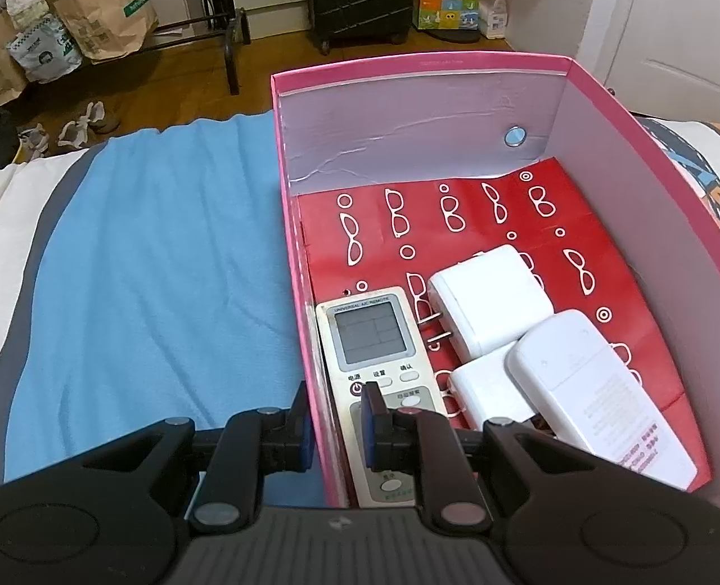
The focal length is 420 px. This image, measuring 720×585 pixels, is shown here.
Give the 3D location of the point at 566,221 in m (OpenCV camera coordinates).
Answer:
(0.140, -0.048, 0.259)

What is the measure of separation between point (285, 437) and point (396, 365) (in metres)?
0.129

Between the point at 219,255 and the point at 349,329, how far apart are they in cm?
11.2

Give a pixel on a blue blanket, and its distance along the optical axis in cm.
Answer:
(152, 296), 26.0 cm

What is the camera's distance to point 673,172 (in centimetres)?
17.4

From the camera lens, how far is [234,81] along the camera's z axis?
3.654 ft

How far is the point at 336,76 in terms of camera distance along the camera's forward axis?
0.227 metres

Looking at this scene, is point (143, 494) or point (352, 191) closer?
point (143, 494)

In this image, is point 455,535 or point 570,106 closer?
point 455,535

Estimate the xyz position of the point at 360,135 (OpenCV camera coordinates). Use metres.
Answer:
(0.001, -0.103, 0.264)

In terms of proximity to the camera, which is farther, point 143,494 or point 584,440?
point 584,440

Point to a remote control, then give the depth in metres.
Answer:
(374, 341), 0.224 metres

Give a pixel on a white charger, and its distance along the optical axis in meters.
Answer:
(490, 299), 0.214 meters

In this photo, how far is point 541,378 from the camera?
0.598 feet

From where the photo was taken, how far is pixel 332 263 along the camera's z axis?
0.853 feet

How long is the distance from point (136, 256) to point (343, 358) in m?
0.177

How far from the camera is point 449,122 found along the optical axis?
26.8 cm

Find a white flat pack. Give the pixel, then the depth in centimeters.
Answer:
[597,392], 17.2 centimeters

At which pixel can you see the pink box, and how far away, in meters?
[670,184], 0.178 meters

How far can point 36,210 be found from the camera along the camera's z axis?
1.020 feet

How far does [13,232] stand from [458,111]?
40.0 centimetres

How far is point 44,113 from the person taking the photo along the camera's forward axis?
1.131 metres
